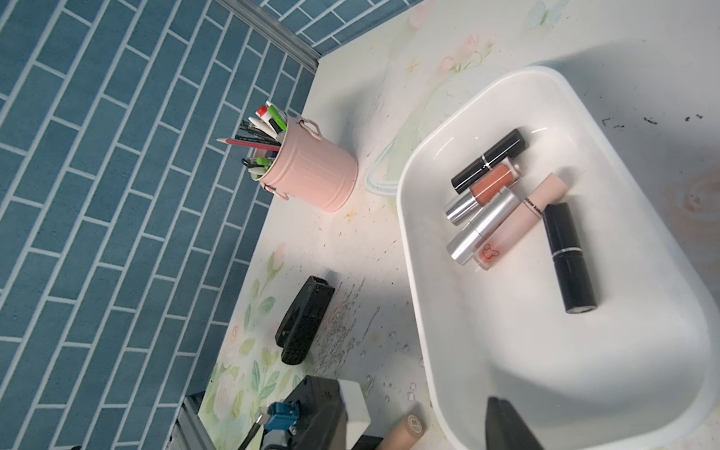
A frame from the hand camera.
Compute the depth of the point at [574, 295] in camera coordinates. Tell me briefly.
Estimated at 21.1 centimetres.
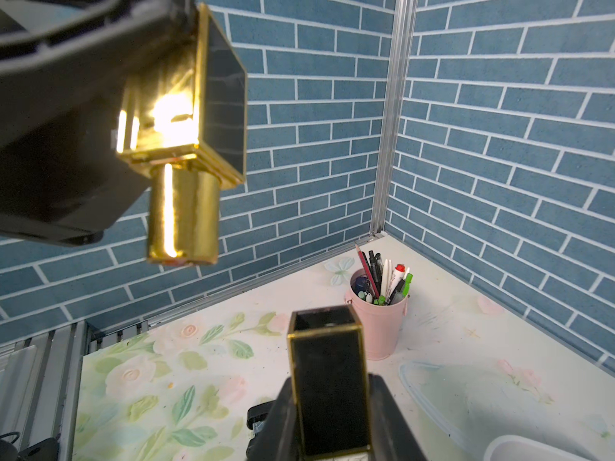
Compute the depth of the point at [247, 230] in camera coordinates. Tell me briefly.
Estimated at 61.1 centimetres.
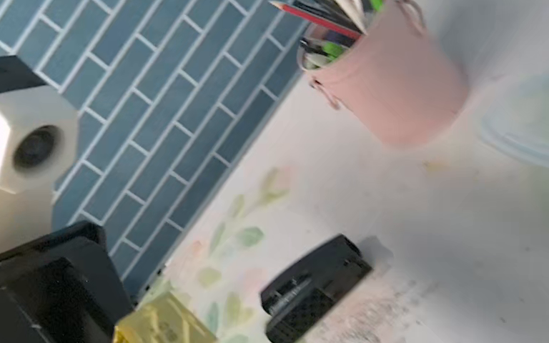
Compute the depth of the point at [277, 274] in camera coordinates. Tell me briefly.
Estimated at 52.0 centimetres.
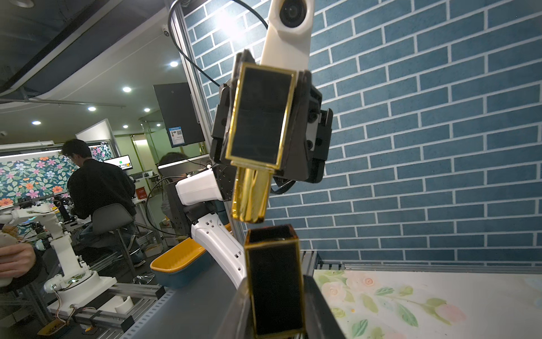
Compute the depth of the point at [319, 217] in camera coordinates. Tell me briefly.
Estimated at 63.8 centimetres.
